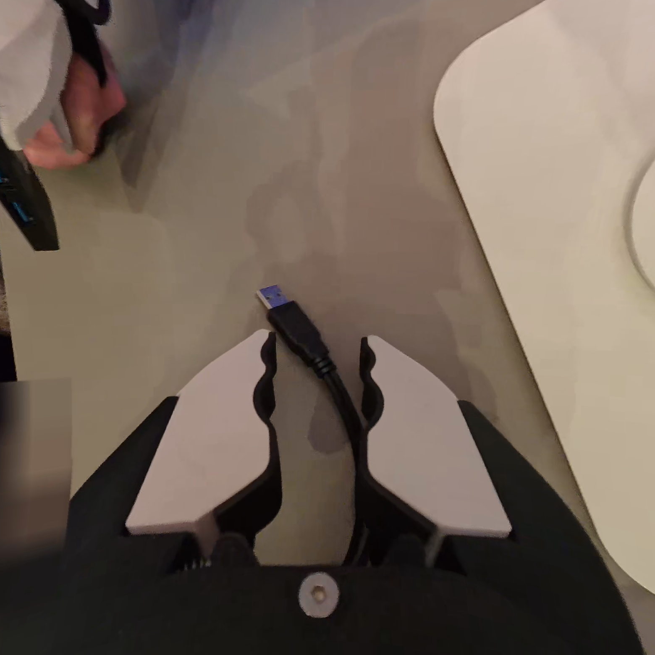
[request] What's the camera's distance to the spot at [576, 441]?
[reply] 122 millimeters from the camera.
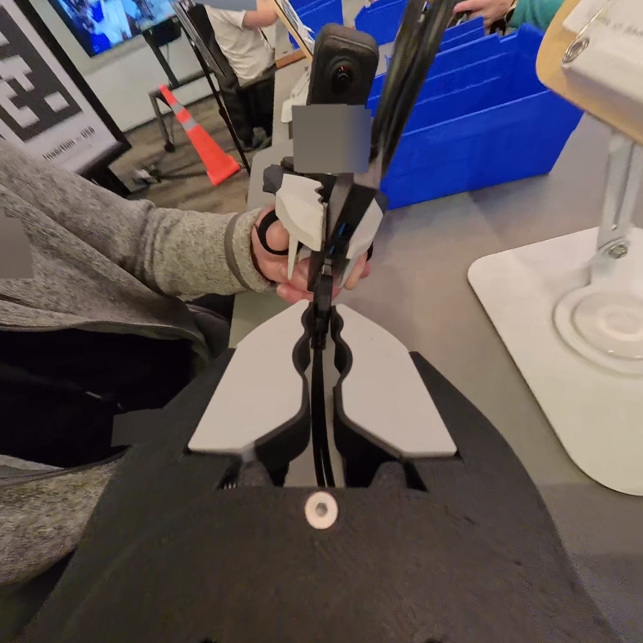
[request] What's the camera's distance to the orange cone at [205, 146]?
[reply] 2273 millimeters from the camera.
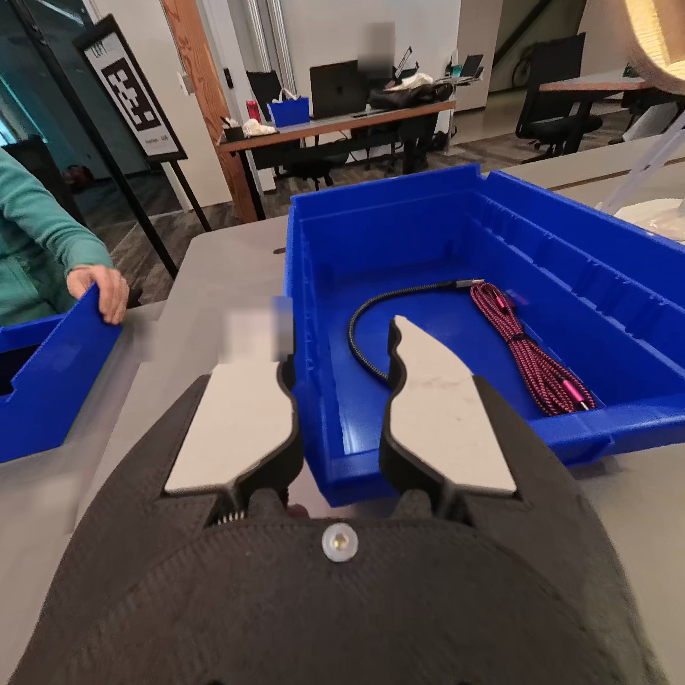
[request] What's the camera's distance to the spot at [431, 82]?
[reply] 1501 millimeters from the camera.
